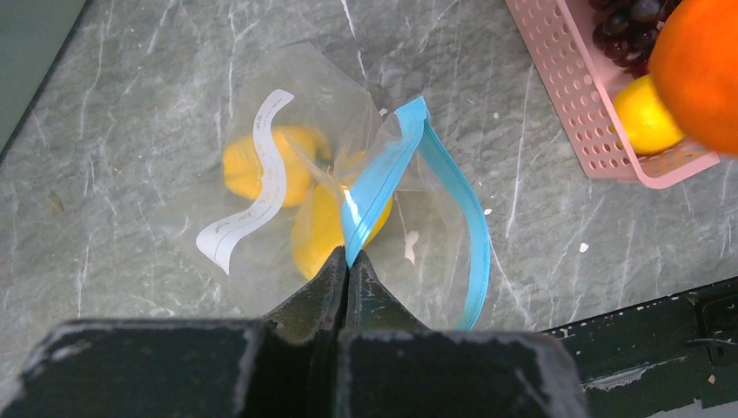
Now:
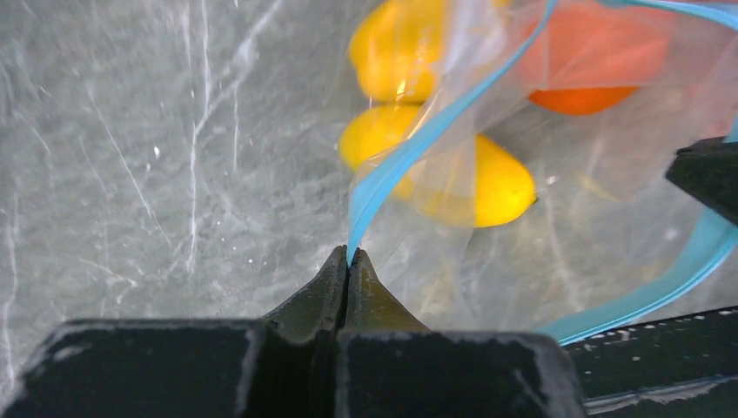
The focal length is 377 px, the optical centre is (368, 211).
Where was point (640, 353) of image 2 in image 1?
[581, 348]
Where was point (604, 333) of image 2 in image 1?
[548, 332]
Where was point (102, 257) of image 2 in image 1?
[148, 292]
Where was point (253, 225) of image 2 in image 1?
[265, 260]
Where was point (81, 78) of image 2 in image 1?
[143, 160]
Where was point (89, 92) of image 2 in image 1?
[148, 169]
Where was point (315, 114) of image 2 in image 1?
hidden
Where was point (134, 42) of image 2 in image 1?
[182, 133]
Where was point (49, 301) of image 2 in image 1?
hidden
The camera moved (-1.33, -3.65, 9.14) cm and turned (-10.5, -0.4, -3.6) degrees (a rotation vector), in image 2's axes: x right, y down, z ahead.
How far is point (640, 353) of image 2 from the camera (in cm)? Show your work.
In image 1: (581, 348)
Lens distortion: small
Without the rotation = (581, 348) rotated by (10.5, 0.4, 3.6) degrees = (567, 287)
Parallax in x = 567 - 640 = -73 px
Pixels from centre = 567 - 368 = 199 px
Depth = (focal length · move right - pixels from centre · move ahead) / parallax = (377 · (-1.33) - 199 · 9.14) / (-73) = (-501.41 - 1818.86) / (-73) = -2320.27 / (-73) = 31.8 cm
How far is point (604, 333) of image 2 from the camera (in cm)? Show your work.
In image 1: (548, 332)
Lens distortion: small
Without the rotation = (548, 332) rotated by (10.5, 0.4, 3.6) degrees = (538, 270)
Parallax in x = 538 - 604 = -66 px
Pixels from centre = 538 - 368 = 170 px
Depth = (focal length · move right - pixels from centre · move ahead) / parallax = (377 · (-1.33) - 170 · 9.14) / (-66) = (-501.41 - 1553.8) / (-66) = -2055.21 / (-66) = 31.1 cm
